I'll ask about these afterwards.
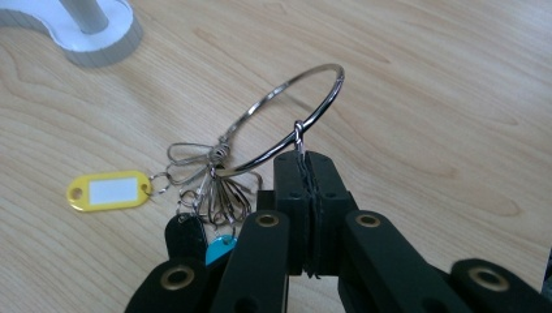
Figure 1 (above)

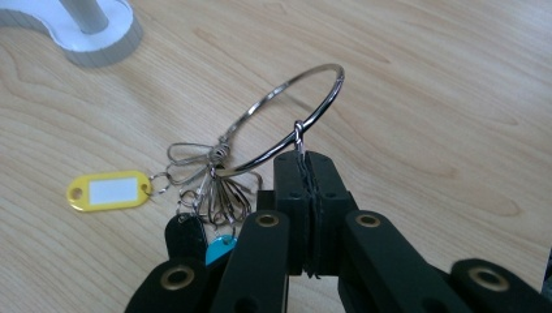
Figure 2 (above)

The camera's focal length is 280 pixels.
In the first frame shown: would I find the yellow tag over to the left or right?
left
